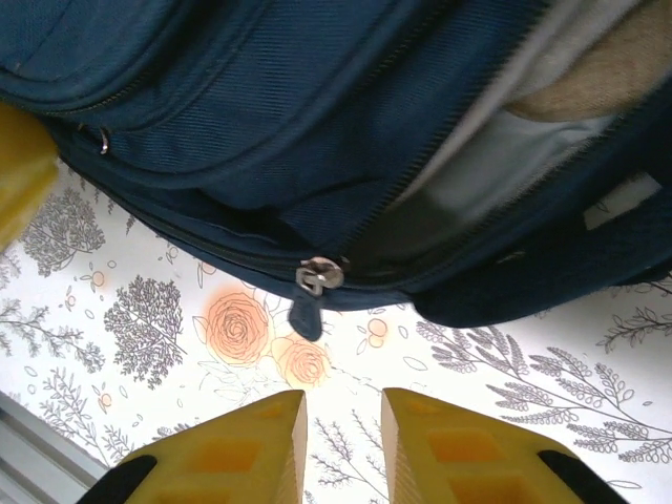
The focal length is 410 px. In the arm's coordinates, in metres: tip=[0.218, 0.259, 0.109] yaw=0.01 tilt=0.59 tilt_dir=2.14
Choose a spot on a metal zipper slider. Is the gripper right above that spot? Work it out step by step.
Metal zipper slider: pixel (318, 273)
Where the gripper would land: (413, 341)
Error right in the picture ~ -0.014 m
Error up in the picture ~ 0.030 m
Picture right, in the arm's axes = (cos(yaw), sin(yaw)) = (cos(0.01), sin(0.01)) = (1.000, 0.010)
Picture up, in the arm's axes = (-sin(yaw), cos(yaw)) = (-0.010, 1.000)
Move = error right * picture right + error up * picture up = -0.014 * (1.000, 0.010) + 0.030 * (-0.010, 1.000) = (-0.014, 0.030) m
Goal = tip + move = (0.218, 0.259) + (-0.014, 0.030) = (0.204, 0.289) m
Distance to move = sqrt((-0.014)**2 + 0.030**2) = 0.033 m
Lined up (within 0.02 m)? 0.033 >= 0.02, so no
